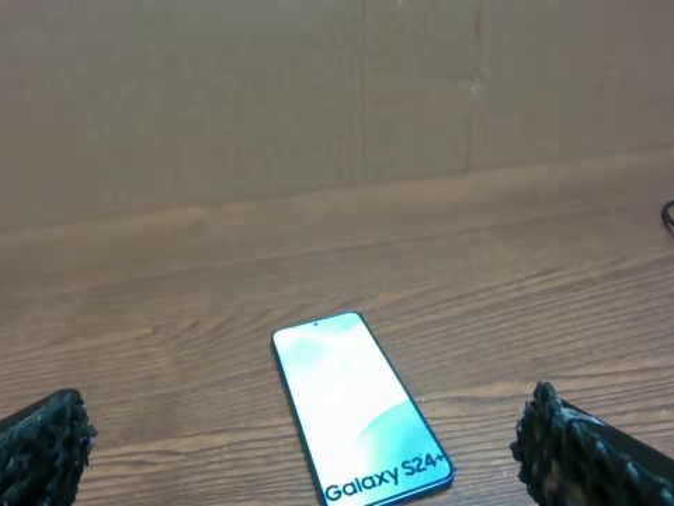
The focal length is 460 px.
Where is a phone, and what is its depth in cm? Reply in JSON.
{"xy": [378, 458], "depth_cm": 25.8}
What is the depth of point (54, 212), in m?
0.57
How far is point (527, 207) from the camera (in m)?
0.52
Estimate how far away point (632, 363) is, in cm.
31.4
